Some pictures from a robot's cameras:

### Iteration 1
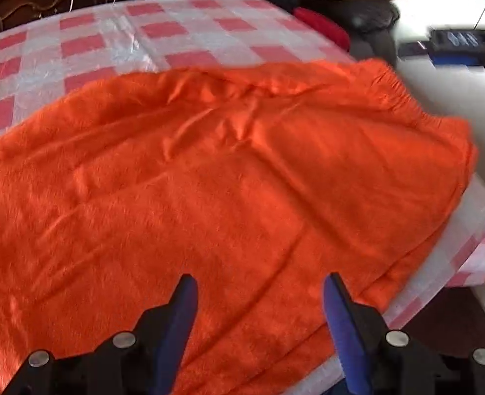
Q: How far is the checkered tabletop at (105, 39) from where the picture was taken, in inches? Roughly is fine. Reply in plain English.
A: Seen from the camera, the checkered tabletop at (105, 39) lies at a depth of 13 in.
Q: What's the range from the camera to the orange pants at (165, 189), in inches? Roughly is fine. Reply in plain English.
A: The camera sees the orange pants at (165, 189) at a depth of 7 in.
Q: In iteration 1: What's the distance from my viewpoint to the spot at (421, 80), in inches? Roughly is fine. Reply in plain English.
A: Along the camera's viewing axis, the spot at (421, 80) is 35 in out.
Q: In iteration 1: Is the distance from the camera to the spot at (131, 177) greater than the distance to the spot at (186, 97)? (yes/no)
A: no

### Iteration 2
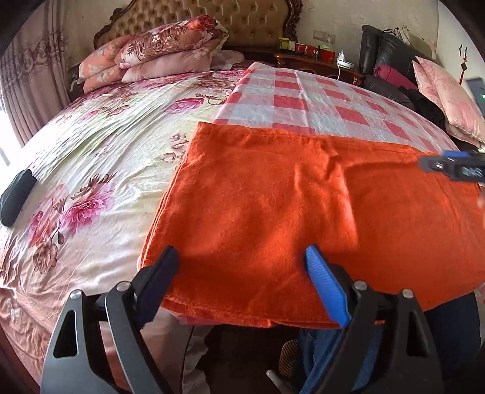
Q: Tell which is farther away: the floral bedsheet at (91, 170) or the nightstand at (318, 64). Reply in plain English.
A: Of the floral bedsheet at (91, 170) and the nightstand at (318, 64), the more distant from the viewpoint is the nightstand.
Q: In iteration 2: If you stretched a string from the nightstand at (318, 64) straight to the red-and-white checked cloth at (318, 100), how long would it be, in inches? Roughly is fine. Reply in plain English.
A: The actual distance between the nightstand at (318, 64) and the red-and-white checked cloth at (318, 100) is close to 34 in.
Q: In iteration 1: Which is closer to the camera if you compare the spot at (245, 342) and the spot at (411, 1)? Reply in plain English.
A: Of the spot at (245, 342) and the spot at (411, 1), the lower depth value goes to the spot at (245, 342).

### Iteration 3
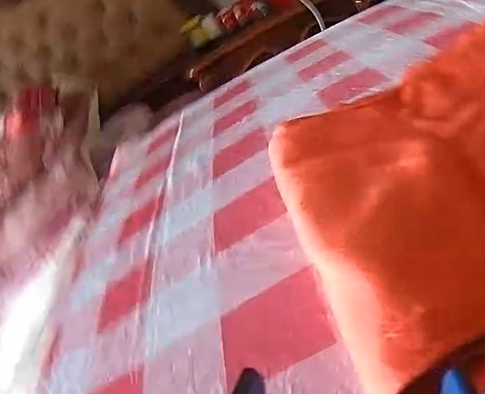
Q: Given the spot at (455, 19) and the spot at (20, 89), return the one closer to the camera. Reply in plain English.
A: Weighing the spot at (455, 19) against the spot at (20, 89) for camera distance, the nearer is the spot at (455, 19).
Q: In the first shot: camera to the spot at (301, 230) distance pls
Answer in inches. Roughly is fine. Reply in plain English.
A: The z-distance from the camera to the spot at (301, 230) is 7 in.

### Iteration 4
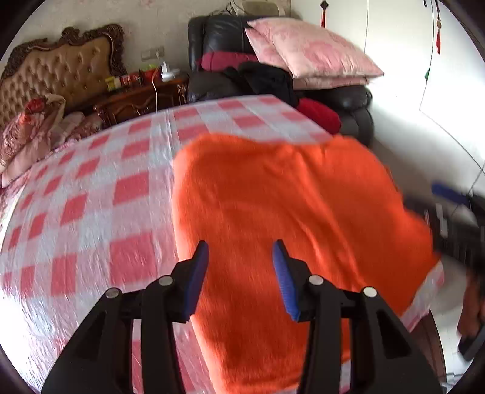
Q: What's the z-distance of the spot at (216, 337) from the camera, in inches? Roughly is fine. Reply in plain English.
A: The spot at (216, 337) has a depth from the camera of 4 in.
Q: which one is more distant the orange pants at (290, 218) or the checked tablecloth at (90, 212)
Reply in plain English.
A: Between the orange pants at (290, 218) and the checked tablecloth at (90, 212), the greater distance from the camera belongs to the checked tablecloth.
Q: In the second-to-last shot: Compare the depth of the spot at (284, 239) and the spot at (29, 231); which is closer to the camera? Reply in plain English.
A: Checking the spot at (284, 239) against the spot at (29, 231), the one with less depth is the spot at (284, 239).
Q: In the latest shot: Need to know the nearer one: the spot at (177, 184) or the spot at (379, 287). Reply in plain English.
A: Of the spot at (177, 184) and the spot at (379, 287), the shallower in depth is the spot at (379, 287).
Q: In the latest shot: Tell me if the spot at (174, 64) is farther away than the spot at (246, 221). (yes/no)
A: yes
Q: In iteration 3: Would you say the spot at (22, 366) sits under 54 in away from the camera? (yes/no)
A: yes
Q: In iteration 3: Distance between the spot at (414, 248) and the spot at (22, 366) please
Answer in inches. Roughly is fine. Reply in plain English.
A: Measured in 3D, the distance from the spot at (414, 248) to the spot at (22, 366) is 29 in.
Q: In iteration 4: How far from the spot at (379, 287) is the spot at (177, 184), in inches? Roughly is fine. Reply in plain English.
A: The real-world distance between the spot at (177, 184) and the spot at (379, 287) is approximately 8 in.
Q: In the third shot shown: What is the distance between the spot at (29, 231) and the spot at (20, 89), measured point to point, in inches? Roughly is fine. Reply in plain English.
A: Going straight from the spot at (29, 231) to the spot at (20, 89) covers 28 in.
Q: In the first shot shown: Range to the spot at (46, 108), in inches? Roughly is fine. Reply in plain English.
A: From the look of it, the spot at (46, 108) is 8 in from the camera.
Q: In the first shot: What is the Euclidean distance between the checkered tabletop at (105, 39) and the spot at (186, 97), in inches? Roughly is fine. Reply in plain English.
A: A straight line from the checkered tabletop at (105, 39) to the spot at (186, 97) would be 8 in long.
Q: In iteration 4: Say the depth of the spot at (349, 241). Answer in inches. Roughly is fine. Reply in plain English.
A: The estimated depth of the spot at (349, 241) from the camera is 6 in.
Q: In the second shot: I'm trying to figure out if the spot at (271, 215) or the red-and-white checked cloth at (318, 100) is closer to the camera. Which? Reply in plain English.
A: For the spot at (271, 215) versus the red-and-white checked cloth at (318, 100), closer to the camera is the spot at (271, 215).
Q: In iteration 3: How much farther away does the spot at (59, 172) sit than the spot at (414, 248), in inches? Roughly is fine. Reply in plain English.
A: Seen from the camera, the spot at (59, 172) lies further off than the spot at (414, 248) by about 41 in.
